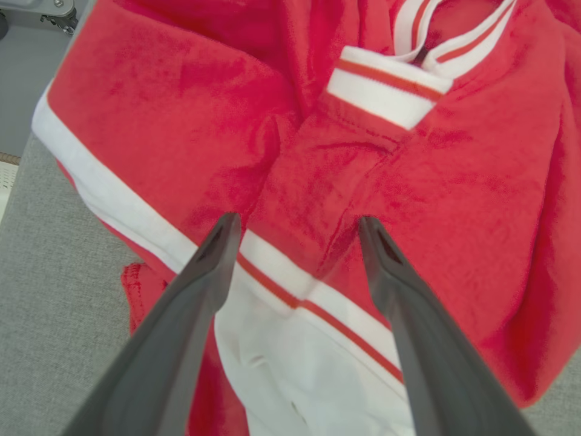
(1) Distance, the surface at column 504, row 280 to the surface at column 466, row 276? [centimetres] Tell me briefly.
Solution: 1.6 centimetres
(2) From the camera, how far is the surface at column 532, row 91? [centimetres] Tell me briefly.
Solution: The camera is 12.4 centimetres from the surface at column 532, row 91.
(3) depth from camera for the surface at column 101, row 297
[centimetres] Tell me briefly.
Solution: Its depth is about 14.9 centimetres.
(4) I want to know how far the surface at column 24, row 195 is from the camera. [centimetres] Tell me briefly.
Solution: That's 15.3 centimetres.
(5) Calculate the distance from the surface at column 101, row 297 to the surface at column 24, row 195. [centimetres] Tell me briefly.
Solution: Approximately 7.1 centimetres.
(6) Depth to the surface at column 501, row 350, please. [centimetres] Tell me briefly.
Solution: Approximately 12.8 centimetres.
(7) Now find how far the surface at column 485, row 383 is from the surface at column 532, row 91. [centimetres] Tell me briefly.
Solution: Somewhere around 13.0 centimetres.
